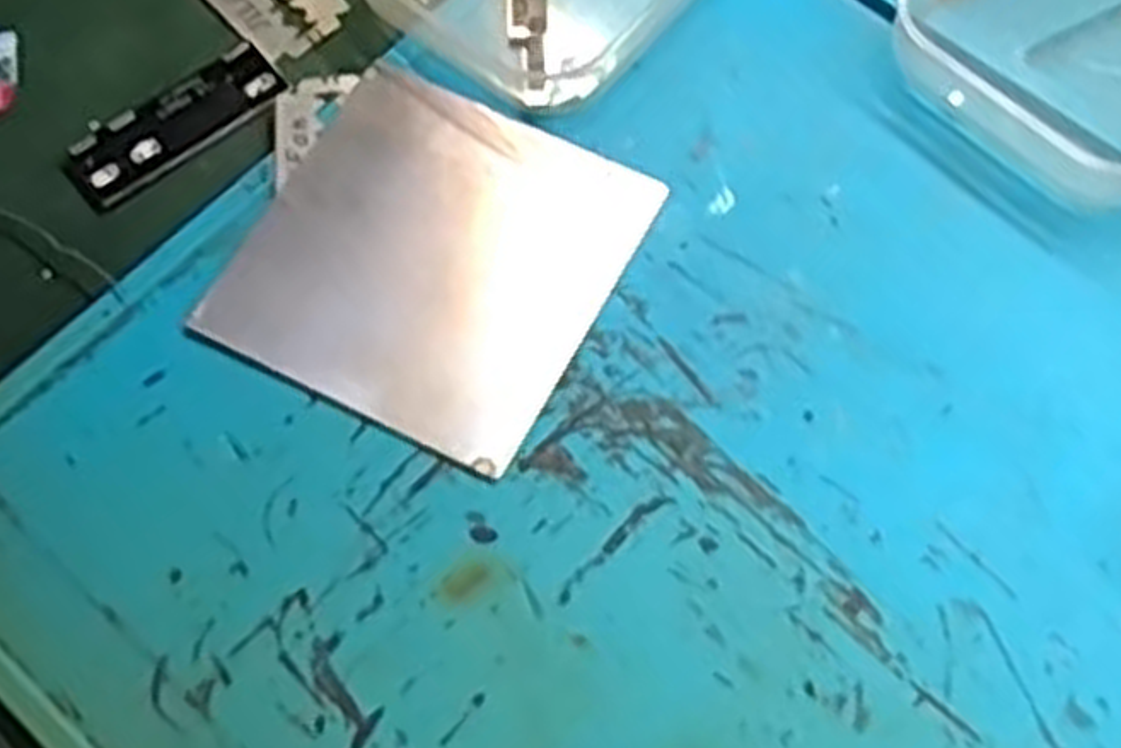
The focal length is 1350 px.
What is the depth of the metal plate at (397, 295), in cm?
25.7
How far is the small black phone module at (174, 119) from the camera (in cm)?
27.0
